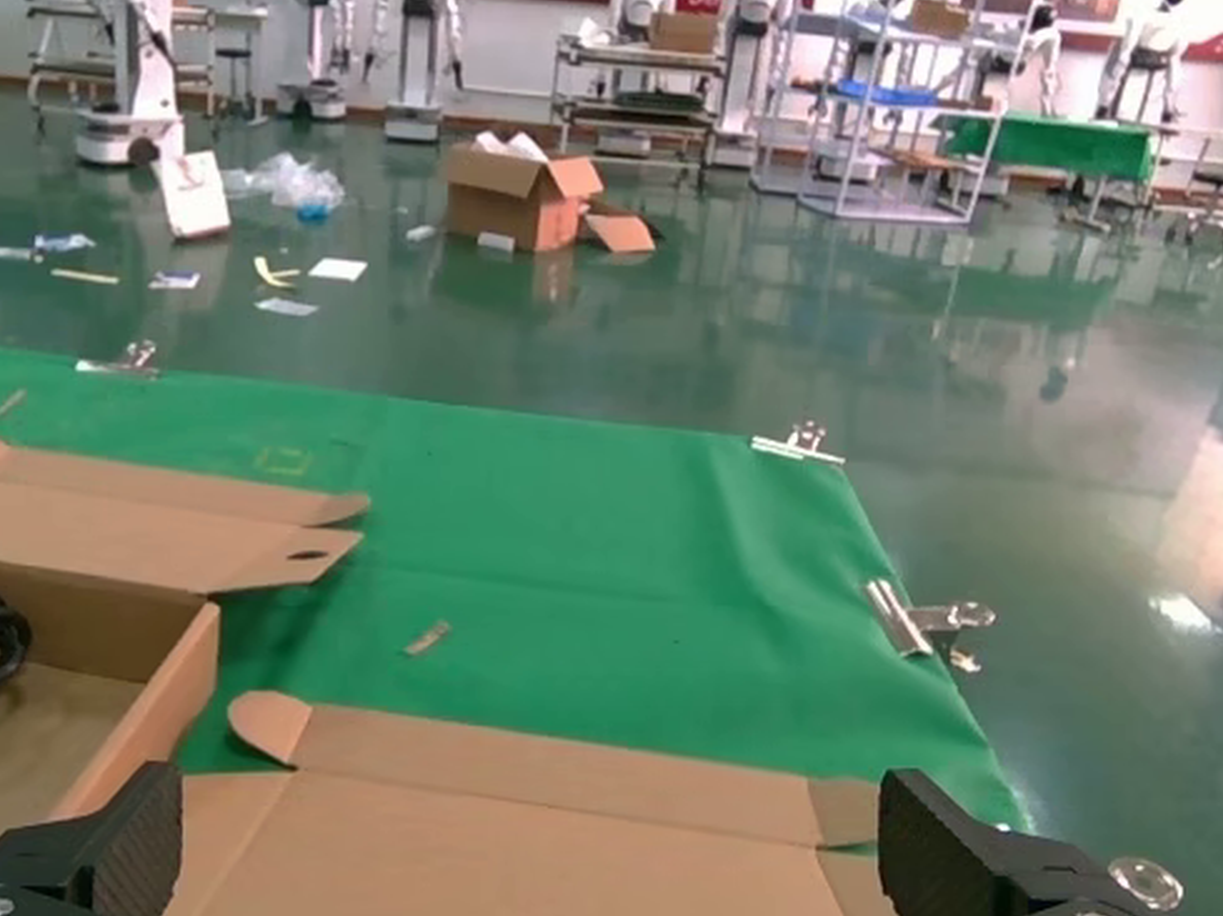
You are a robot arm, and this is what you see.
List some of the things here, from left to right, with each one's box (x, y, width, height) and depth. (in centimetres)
cardboard box with trash: [445, 133, 208, 120], 433.9 cm
metal frame cart: [550, 35, 175, 153], 651.7 cm
metal clamp: [865, 578, 130, 95], 58.9 cm
green covered table: [938, 113, 217, 72], 529.2 cm

